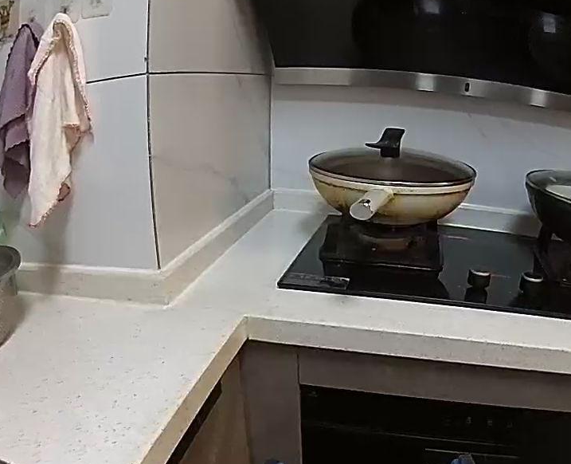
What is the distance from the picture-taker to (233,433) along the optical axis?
0.731 m

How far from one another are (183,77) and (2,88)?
11.90 inches

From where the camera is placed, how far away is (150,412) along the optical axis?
0.502 m

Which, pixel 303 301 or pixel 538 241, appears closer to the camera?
pixel 303 301

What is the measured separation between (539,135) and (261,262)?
72.5 centimetres

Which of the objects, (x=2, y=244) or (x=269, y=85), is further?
(x=269, y=85)

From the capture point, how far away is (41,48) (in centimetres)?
64.4

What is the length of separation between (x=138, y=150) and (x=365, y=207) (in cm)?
36.4

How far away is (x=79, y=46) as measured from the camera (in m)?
0.665

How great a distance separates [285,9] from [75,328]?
2.471 ft

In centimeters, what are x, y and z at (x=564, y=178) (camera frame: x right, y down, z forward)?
(54.2, -13.1, 86.2)

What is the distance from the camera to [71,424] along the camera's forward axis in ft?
1.581

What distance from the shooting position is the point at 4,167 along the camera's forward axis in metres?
0.709

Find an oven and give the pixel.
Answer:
(472,445)

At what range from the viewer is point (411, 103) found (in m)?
1.130

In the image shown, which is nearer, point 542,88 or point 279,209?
point 542,88

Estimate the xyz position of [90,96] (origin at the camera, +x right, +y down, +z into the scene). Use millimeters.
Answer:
(-301, -217, 696)

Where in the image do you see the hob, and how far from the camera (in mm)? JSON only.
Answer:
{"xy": [485, 278], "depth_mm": 760}

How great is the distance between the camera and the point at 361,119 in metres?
1.174
